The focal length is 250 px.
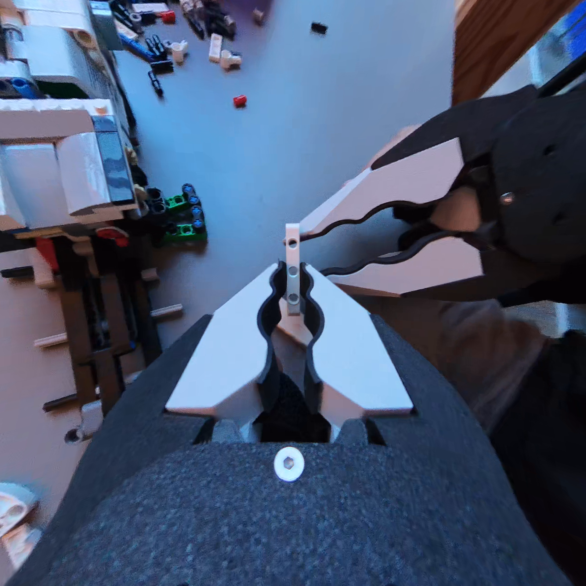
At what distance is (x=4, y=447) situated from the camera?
11.8 centimetres

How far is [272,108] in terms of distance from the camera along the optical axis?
0.205 m

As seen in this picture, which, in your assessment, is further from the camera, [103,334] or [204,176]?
[204,176]

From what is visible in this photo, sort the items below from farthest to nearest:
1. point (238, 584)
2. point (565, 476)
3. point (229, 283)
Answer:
1. point (565, 476)
2. point (229, 283)
3. point (238, 584)

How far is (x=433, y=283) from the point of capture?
134 millimetres

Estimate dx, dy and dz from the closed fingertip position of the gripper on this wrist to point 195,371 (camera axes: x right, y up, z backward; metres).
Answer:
(-0.029, -0.038, 0.079)

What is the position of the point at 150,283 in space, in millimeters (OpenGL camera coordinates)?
(-88, 6, -151)

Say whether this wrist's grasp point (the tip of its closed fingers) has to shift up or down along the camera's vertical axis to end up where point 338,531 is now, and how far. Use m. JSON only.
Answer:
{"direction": "down", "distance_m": 0.055}

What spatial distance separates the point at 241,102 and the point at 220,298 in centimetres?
15.8

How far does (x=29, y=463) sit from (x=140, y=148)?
0.619 ft

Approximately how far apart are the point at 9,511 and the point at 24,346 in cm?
7.3

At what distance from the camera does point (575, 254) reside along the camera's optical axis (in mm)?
113

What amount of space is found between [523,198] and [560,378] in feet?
1.052

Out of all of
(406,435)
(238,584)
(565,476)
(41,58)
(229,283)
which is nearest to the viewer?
(238,584)

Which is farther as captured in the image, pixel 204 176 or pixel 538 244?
pixel 204 176

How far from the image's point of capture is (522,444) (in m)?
0.271

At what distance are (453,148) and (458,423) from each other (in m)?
0.122

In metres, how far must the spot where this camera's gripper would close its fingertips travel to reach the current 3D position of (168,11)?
0.229

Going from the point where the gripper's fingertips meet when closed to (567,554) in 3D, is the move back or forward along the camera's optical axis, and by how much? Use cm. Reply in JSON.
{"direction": "forward", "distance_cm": 4.3}

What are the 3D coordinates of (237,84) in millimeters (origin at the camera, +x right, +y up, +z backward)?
(-45, 171, -201)

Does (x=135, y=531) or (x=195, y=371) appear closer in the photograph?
(x=135, y=531)

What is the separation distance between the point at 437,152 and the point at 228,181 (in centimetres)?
13.3

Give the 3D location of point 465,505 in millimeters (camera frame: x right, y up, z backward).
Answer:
(31, -38, -44)

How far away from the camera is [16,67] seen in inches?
3.74

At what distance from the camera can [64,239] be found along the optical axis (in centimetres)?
12.5

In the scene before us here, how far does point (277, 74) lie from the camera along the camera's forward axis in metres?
0.214

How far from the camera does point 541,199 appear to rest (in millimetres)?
111
